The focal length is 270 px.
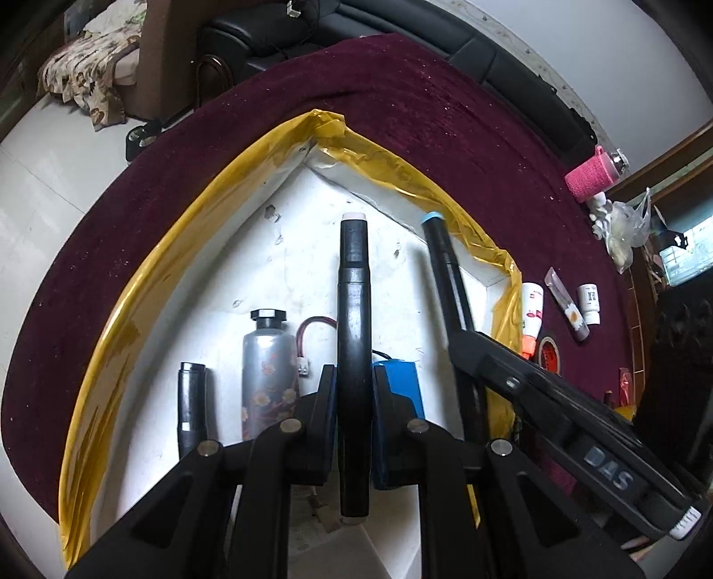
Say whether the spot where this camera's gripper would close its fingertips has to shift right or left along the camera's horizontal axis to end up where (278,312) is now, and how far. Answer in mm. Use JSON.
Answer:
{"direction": "left", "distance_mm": 33}

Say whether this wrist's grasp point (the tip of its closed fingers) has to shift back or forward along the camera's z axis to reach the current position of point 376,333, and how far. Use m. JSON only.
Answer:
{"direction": "forward", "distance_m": 0.022}

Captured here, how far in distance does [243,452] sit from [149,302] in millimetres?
61

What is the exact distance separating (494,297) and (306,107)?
21.8 centimetres

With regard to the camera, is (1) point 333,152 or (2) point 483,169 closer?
(1) point 333,152

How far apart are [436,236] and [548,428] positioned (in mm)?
112

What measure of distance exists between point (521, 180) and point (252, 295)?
1.282 feet

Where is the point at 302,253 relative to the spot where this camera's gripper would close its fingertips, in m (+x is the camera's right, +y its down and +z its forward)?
(-0.028, -0.060, 0.016)

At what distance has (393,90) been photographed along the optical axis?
0.831 ft

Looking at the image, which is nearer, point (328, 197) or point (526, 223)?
point (328, 197)

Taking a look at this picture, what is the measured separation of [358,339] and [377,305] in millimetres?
53

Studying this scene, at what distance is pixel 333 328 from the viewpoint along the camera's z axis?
0.467 ft

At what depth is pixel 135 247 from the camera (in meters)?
0.105

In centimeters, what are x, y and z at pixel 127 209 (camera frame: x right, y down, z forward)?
(-12.6, -5.1, 10.7)

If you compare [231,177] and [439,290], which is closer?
[231,177]

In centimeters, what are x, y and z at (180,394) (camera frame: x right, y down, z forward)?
(-7.2, 3.9, 9.2)

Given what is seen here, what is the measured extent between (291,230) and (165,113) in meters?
1.304

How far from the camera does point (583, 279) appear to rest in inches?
12.92

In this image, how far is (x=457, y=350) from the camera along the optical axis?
0.390 ft

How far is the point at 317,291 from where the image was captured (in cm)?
14.4

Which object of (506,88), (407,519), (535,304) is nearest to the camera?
(407,519)

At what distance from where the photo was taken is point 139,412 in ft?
0.282

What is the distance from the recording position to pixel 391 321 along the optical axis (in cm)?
15.9

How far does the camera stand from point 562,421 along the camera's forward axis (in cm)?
6.3

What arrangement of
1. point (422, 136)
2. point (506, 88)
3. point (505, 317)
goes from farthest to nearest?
point (506, 88) → point (422, 136) → point (505, 317)

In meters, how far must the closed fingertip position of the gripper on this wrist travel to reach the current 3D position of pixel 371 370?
0.023

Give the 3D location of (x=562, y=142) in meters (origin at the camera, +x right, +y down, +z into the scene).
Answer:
(1.155, -0.875, 0.998)
